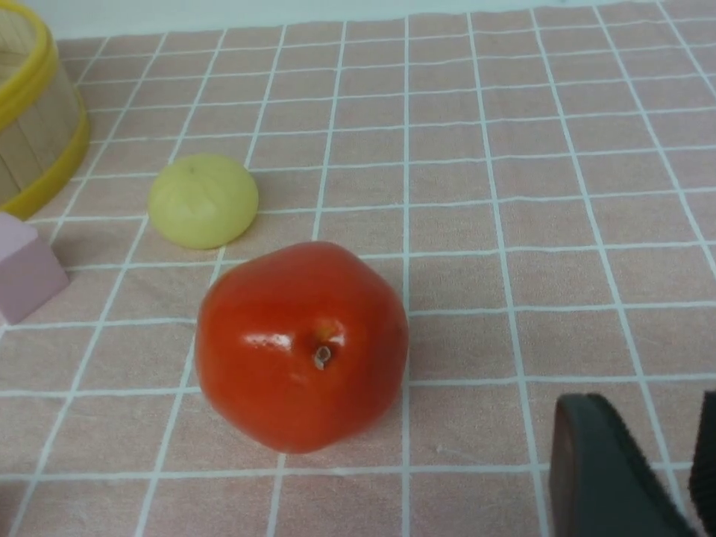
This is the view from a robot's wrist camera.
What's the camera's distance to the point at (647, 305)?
about 30.5cm

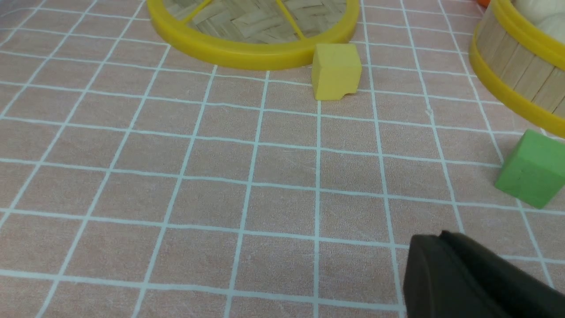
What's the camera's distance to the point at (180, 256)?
about 24.2cm

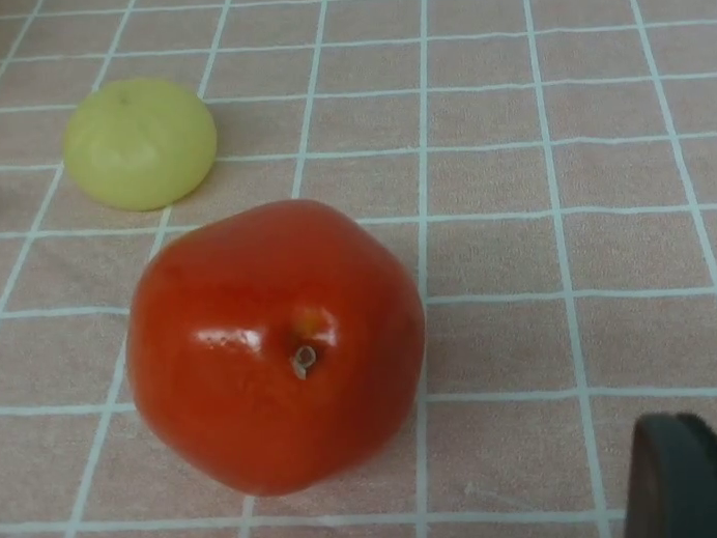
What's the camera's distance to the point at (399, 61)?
about 41.5cm

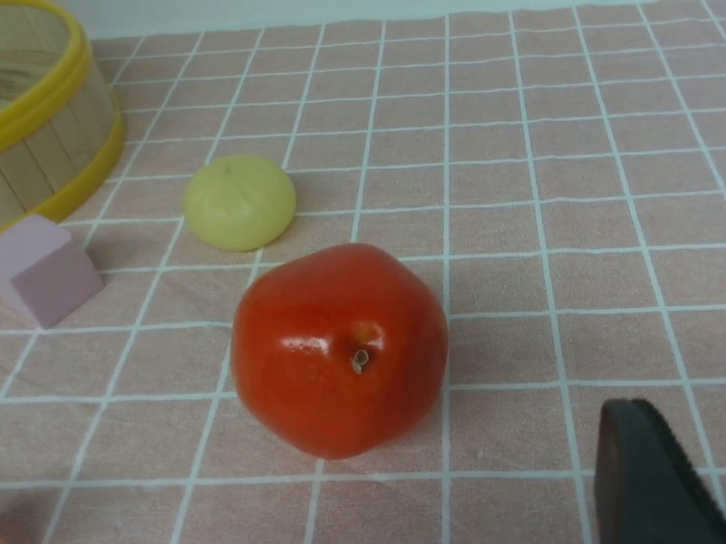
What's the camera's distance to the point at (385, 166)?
about 40.5cm

